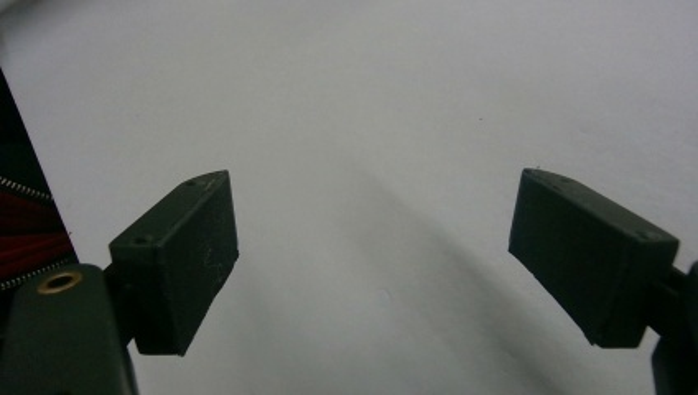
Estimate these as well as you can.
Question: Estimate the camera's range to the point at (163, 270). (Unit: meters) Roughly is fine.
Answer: 0.07m

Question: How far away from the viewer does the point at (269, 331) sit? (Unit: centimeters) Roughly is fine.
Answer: 14cm

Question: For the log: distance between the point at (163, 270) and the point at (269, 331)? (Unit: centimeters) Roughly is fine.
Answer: 9cm

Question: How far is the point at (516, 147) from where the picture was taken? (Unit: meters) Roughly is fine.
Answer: 0.15m

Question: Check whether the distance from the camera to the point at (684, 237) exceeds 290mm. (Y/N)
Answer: N

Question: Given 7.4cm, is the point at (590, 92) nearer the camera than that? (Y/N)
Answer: N

